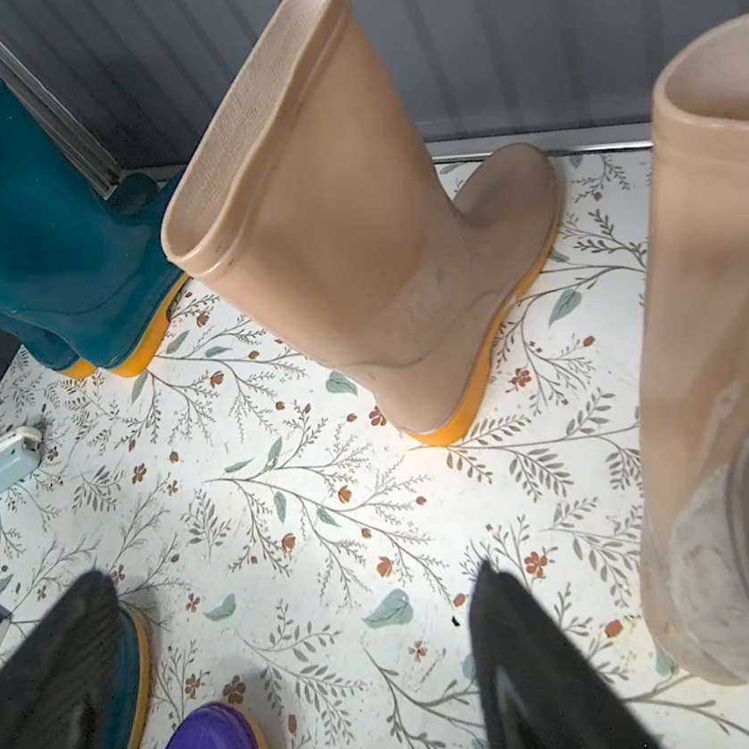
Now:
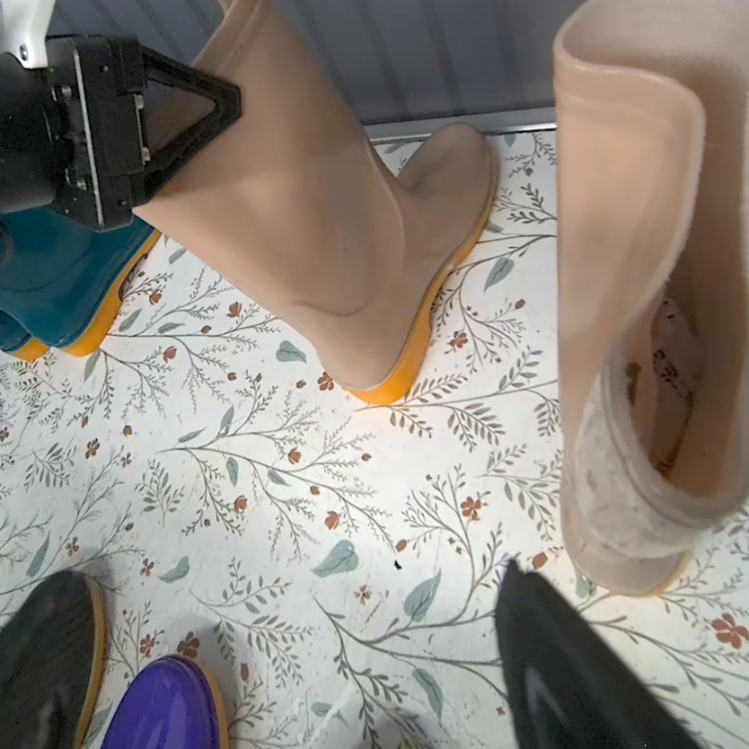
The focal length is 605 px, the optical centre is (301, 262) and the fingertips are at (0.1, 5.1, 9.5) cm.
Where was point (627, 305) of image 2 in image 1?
[744, 395]
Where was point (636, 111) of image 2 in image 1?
out of view
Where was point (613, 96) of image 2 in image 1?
[728, 153]
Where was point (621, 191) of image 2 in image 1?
[732, 257]
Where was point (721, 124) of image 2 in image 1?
out of view
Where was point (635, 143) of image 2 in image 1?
out of view
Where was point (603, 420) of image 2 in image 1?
[719, 514]
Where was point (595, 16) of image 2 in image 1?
[705, 59]
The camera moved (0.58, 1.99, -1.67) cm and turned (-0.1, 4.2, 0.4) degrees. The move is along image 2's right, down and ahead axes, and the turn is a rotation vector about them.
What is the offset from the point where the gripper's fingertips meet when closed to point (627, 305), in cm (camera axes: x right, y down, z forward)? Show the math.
Same point in image 1: (744, 395)
Lens distortion: small
With the camera's turn undone = (744, 395) rotated by (0.1, -4.2, -0.4) degrees = (680, 385)
Shift in y = 385 - 305 = 80 px
Pixels from centre = 385 - 262 = 123 px
Depth = (focal length × move down - pixels from centre × move ahead) / shift = (605 × 1.99 - 123 × (-1.67)) / 80 = (1203.95 - (-205.41)) / 80 = 1409.36 / 80 = 17.6 cm
Right of the camera = (x - centre x) × depth / focal length = (627 - 301) × 17.6 / 605 = 9.5 cm
Down from the camera = (y - centre y) × depth / focal length = (305 - 262) × 17.6 / 605 = 1.3 cm
From the fingertips = (right, down, depth) - fingertips = (9.5, 1.3, 17.6) - (0.1, 5.1, 9.5) = (9.4, -3.8, 8.1) cm
Is that point where the fingertips would close? no
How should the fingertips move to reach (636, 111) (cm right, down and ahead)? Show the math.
Same point in image 1: out of view, so can't triangulate
Depth ≈ 18.6 cm
Right of the camera ≈ 10.3 cm
Down from the camera ≈ -4.3 cm
From the fingertips = (right, down, depth) - fingertips = (10.3, -4.3, 18.6) - (0.1, 5.1, 9.5) = (10.2, -9.4, 9.1) cm
Is that point where the fingertips would close? no
